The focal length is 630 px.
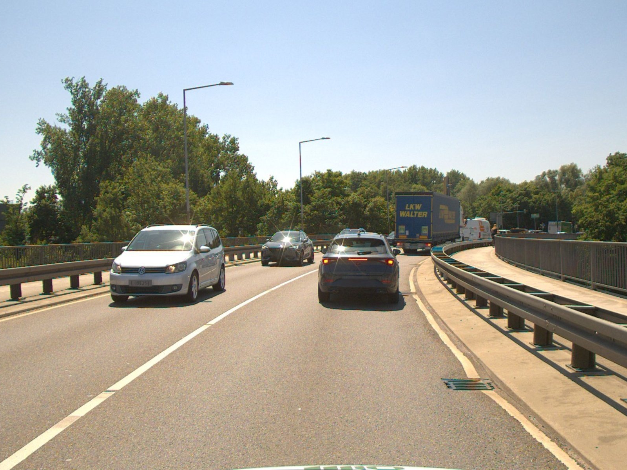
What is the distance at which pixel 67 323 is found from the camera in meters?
10.6

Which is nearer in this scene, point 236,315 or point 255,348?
point 255,348

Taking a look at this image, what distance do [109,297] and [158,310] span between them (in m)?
2.85

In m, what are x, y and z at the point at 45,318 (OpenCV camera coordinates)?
(-4.70, 1.40, 11.15)

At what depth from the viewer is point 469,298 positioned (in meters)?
12.9

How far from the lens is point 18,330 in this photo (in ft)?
32.2

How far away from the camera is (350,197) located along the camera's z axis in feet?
249

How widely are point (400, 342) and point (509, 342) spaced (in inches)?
57.9

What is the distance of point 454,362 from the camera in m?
7.39

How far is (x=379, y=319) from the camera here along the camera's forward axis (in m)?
11.1

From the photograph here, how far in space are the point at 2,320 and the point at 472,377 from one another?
8159 mm

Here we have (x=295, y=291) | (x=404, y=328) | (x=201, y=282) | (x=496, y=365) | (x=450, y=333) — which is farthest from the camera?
(x=295, y=291)

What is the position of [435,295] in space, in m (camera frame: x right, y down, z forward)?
(2.73, 1.30, 14.13)

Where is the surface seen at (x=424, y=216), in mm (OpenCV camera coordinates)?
(7414, -1197, 41953)

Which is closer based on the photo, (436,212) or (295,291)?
(295,291)

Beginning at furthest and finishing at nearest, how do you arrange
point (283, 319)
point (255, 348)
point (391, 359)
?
point (283, 319) > point (255, 348) > point (391, 359)

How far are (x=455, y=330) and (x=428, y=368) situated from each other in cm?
249

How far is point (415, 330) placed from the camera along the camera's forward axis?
9.79 metres

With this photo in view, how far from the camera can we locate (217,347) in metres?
8.28

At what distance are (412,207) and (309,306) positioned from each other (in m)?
30.3

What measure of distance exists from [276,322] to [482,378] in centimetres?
460

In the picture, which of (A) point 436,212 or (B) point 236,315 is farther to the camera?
(A) point 436,212

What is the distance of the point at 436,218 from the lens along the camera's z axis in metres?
43.5
